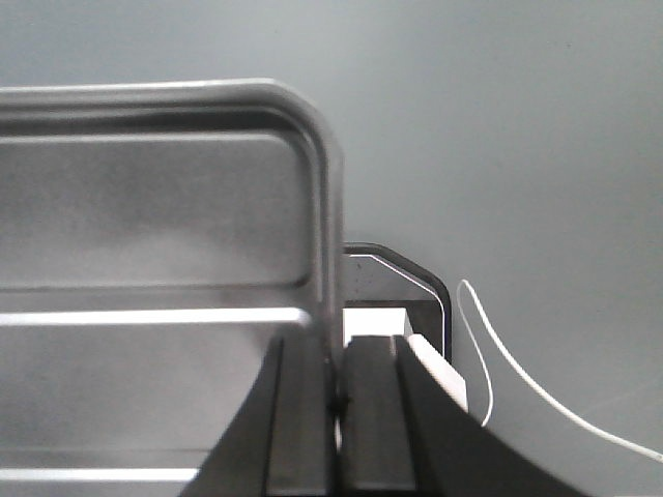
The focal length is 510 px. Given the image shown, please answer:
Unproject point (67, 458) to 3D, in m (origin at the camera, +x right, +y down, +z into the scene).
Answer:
(-0.076, 0.066, 0.150)

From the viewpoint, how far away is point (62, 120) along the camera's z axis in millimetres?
121

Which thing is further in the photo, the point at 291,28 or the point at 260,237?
the point at 291,28

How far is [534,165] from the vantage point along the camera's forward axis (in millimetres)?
895

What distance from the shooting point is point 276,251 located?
0.129 metres

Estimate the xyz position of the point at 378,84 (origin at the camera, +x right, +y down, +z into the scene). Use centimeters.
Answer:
(8.4, -26.0, 90.7)

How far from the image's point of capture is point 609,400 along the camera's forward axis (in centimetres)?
97.6

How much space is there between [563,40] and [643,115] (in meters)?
0.195

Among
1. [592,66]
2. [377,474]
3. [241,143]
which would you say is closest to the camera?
[377,474]

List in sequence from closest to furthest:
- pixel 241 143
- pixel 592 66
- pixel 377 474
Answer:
pixel 377 474 < pixel 241 143 < pixel 592 66

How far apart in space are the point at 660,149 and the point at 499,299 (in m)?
0.387

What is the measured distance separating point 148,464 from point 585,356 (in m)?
0.930

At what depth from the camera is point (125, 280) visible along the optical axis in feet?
0.443

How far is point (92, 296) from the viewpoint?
13.8cm

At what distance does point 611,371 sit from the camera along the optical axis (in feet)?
3.122

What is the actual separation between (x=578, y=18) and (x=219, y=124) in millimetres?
999

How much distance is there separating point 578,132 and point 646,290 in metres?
0.326

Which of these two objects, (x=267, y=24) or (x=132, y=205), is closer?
(x=132, y=205)

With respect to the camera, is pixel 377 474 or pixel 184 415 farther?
pixel 184 415

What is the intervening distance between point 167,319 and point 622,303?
97.1 cm

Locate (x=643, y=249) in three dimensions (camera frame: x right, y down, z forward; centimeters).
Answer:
(56.8, 3.2, 94.0)

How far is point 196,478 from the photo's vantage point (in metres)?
0.073

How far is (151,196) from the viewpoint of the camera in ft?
0.415
